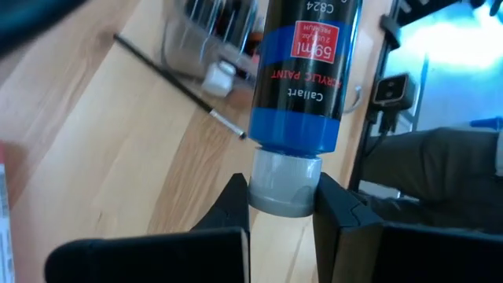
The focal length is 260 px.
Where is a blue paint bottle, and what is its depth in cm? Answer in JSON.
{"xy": [311, 27], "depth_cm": 8.4}
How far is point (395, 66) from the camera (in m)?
1.944
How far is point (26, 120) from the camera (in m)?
0.185
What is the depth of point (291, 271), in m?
0.293
